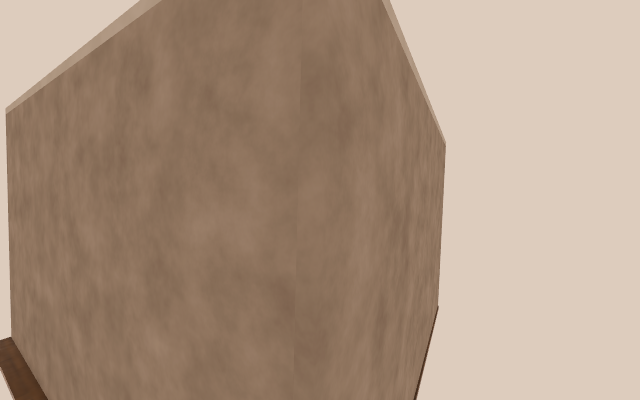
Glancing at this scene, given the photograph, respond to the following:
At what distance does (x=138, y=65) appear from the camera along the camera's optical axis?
1.276 m

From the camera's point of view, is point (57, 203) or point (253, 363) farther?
point (57, 203)

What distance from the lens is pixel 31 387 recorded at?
2510 mm

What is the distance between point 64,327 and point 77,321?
0.364m

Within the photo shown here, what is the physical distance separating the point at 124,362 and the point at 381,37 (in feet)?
7.463

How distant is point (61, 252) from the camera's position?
2.047m

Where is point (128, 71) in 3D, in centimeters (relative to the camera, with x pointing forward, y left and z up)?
(133.7, 105.6, 70.9)

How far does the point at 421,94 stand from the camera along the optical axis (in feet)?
6.849

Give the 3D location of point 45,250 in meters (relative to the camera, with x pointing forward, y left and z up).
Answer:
(2.308, 2.614, -0.481)

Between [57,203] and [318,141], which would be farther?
[57,203]

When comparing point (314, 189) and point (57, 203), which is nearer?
point (314, 189)

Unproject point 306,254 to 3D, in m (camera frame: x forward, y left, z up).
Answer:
(0.746, 0.042, -0.168)

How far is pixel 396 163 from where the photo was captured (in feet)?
4.812

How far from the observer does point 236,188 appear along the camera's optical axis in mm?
903

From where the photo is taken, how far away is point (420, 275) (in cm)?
252.0

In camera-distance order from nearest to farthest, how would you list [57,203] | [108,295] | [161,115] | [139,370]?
[161,115], [139,370], [108,295], [57,203]

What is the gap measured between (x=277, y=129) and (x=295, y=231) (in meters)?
0.338

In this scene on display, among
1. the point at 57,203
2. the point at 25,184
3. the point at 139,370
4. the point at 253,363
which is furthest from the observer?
the point at 25,184

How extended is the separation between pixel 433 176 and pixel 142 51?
3.033m

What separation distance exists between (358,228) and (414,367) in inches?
90.52

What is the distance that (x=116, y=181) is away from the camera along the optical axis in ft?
4.752

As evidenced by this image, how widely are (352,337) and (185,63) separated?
1361 millimetres

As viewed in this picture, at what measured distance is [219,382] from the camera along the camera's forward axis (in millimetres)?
980
